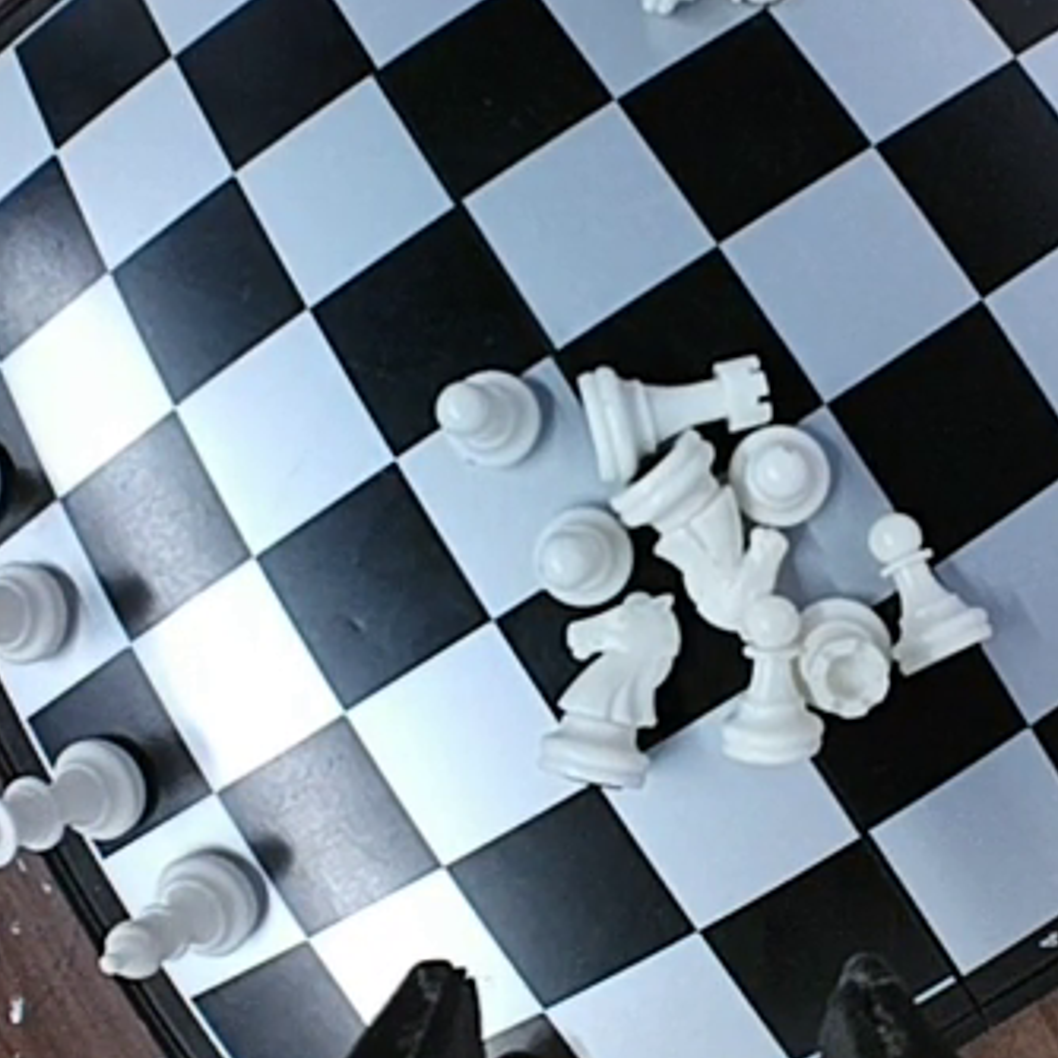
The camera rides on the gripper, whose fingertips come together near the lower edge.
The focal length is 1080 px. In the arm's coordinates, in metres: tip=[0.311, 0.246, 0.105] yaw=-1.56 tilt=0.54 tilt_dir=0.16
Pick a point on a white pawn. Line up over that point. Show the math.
White pawn: at (96, 790)
Going straight down, the gripper lands at: (691, 823)
Offset right in the image ≈ -0.105 m
Offset up in the image ≈ 0.002 m
Image right, in the arm's axes = (cos(yaw), sin(yaw)) = (cos(-1.56), sin(-1.56)) = (0.011, -1.000)
Image up, in the arm's axes = (-sin(yaw), cos(yaw)) = (1.000, 0.011)
Move = offset right × image right + offset up × image up = -0.105 × (0.011, -1.000) + 0.002 × (1.000, 0.011) = (0.001, 0.105) m
New position = tip + move = (0.311, 0.246) + (0.001, 0.105) = (0.312, 0.351) m
Length of the move = √(0.001² + 0.105²) = 0.105 m
Lined up before the move (within 0.02 m)? 0.105 ≥ 0.02, so no
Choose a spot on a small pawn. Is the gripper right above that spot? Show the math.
Small pawn: at (210, 907)
Going straight down, the gripper lands at: (691, 823)
Offset right in the image ≈ -0.083 m
Offset up in the image ≈ -0.018 m
Image right, in the arm's axes = (cos(yaw), sin(yaw)) = (cos(-1.56), sin(-1.56)) = (0.011, -1.000)
Image up, in the arm's axes = (-sin(yaw), cos(yaw)) = (1.000, 0.011)
Move = offset right × image right + offset up × image up = -0.083 × (0.011, -1.000) + (-0.018) × (1.000, 0.011) = (-0.019, 0.083) m
New position = tip + move = (0.311, 0.246) + (-0.019, 0.083) = (0.292, 0.329) m
Length of the move = √((-0.019)² + 0.083²) = 0.085 m
Lined up (within 0.02 m)? 0.085 ≥ 0.02, so no
